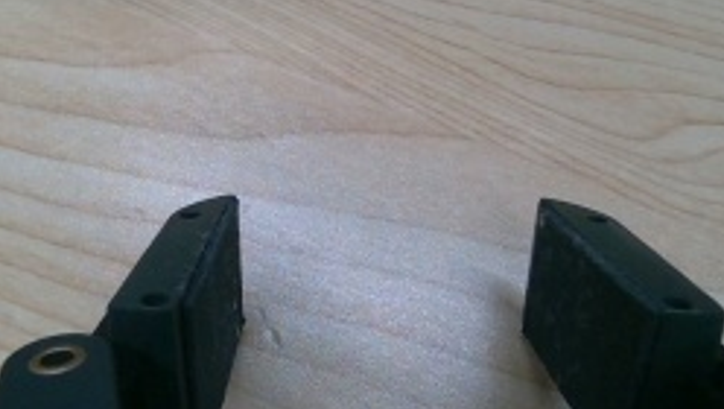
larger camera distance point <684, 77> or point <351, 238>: point <684, 77>
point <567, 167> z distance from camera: 127 mm
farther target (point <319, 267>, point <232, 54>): point <232, 54>
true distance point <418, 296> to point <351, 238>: 16 mm
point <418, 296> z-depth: 111 mm
